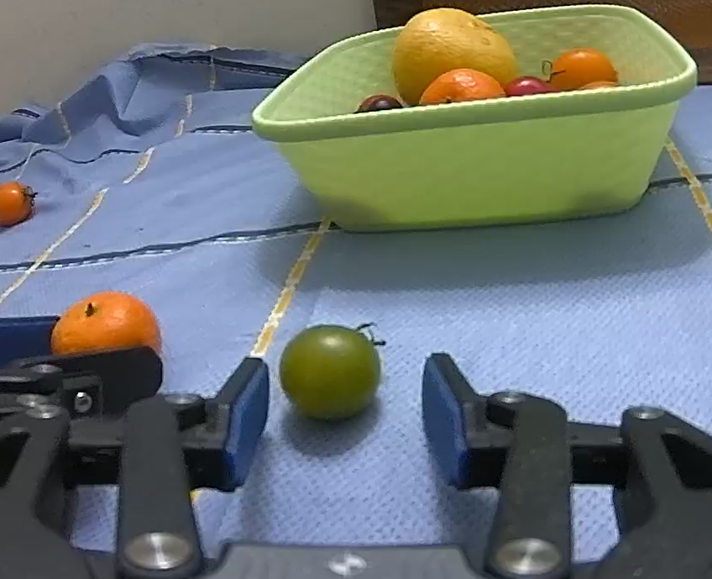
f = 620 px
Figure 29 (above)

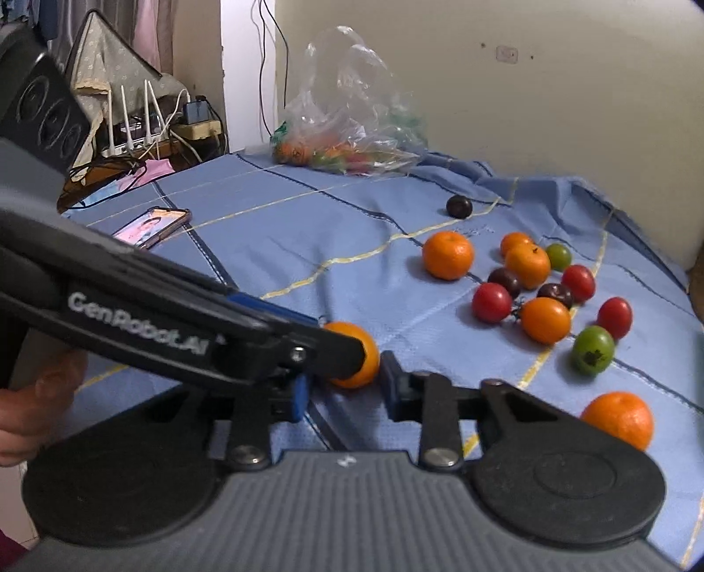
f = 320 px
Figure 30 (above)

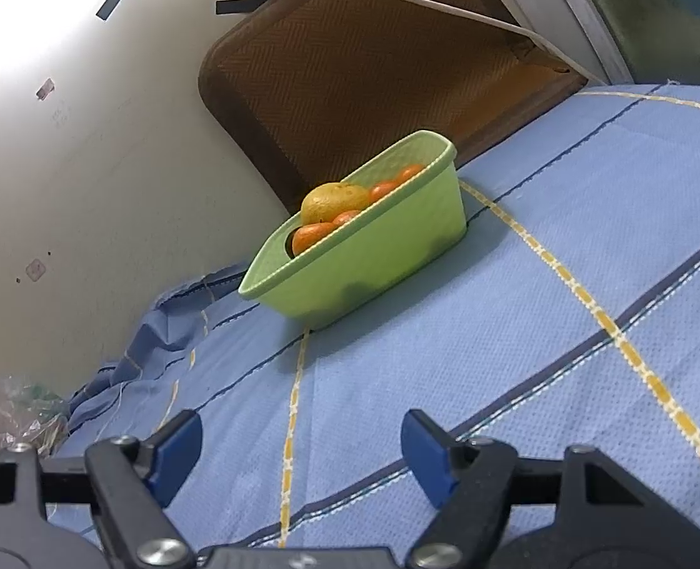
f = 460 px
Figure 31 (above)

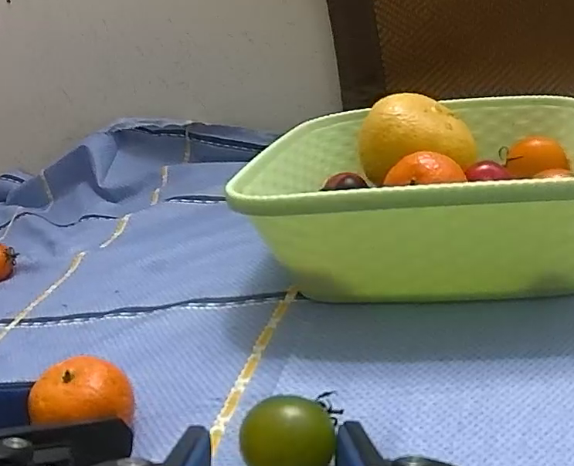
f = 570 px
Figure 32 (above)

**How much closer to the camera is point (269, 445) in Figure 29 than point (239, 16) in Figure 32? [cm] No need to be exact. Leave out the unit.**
32

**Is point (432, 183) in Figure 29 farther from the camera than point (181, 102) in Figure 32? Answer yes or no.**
No.

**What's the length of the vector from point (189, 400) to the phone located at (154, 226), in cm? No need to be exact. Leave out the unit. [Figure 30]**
30

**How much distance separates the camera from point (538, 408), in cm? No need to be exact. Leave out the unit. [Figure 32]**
16

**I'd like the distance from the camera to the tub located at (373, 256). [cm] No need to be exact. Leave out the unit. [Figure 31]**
29

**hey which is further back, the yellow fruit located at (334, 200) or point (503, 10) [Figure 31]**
point (503, 10)

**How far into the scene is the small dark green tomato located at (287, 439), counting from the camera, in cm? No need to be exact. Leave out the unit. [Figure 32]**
13

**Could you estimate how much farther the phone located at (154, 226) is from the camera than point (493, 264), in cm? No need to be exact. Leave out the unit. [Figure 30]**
5

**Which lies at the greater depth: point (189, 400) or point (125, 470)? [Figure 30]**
point (189, 400)

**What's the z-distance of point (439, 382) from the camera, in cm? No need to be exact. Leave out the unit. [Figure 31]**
20

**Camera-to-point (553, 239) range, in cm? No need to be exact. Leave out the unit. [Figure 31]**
23

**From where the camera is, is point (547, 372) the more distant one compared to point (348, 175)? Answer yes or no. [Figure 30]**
No.

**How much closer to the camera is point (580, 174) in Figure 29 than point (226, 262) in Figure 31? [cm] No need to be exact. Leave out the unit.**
39

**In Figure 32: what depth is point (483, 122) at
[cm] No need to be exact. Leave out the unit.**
34

